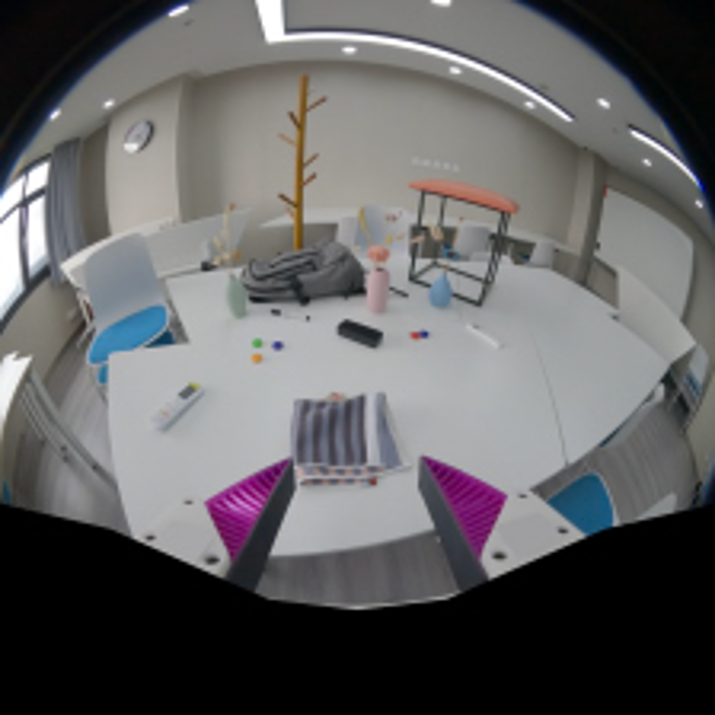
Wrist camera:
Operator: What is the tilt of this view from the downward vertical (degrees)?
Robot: 52°
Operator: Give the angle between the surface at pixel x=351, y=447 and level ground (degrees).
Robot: 4°
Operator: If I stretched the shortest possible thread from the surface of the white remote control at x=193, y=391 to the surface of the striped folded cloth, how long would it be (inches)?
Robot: 9.5 inches
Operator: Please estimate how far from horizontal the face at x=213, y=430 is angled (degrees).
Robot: 0°
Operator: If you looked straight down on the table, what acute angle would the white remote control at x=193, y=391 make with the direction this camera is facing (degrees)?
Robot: 18°
